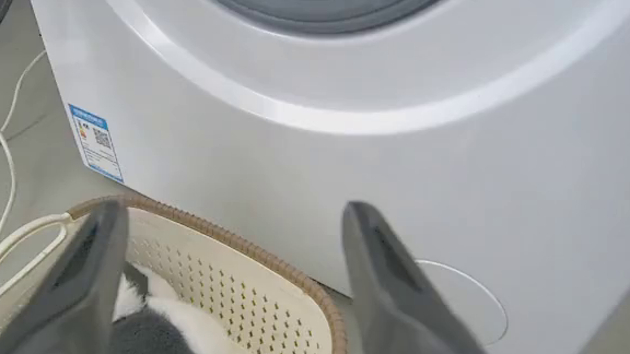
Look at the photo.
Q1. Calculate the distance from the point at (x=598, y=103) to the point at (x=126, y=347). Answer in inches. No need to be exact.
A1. About 15in

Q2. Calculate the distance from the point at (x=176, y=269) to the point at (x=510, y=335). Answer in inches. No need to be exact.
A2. About 12in

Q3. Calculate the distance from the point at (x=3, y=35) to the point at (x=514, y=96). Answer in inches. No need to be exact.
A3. About 43in

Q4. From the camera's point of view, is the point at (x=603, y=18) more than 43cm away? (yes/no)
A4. No

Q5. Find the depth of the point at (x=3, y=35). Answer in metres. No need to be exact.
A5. About 1.07m

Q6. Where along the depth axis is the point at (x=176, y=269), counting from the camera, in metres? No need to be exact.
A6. About 0.54m

